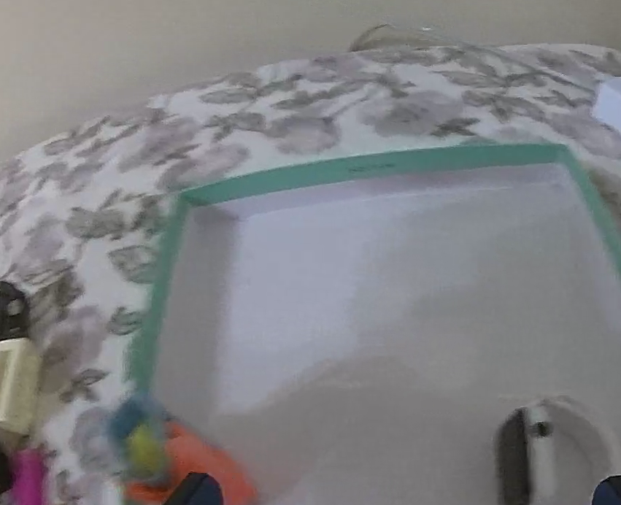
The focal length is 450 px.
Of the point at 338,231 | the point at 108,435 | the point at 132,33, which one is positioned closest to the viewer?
the point at 108,435

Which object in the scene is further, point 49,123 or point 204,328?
point 49,123

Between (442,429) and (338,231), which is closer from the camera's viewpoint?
(442,429)

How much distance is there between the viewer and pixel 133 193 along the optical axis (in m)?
0.333

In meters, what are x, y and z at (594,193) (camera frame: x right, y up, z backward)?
(0.146, 0.038, -0.202)

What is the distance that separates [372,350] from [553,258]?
4.26 inches

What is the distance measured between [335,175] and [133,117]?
27.7 centimetres

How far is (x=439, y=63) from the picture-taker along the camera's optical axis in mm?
372

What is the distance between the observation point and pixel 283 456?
0.178 meters

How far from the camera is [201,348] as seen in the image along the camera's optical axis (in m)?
0.224

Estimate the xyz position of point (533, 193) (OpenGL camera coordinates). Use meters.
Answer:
(0.129, 0.040, -0.244)

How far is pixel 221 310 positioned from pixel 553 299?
6.72 inches

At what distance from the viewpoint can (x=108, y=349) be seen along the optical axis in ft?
0.797

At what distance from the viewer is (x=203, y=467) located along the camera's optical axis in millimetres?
132

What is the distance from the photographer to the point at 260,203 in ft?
0.889

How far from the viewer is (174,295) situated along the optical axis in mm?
232

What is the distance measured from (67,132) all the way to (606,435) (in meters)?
0.562

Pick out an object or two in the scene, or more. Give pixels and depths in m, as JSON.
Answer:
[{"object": "orange toy", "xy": [192, 459], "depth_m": 0.126}]
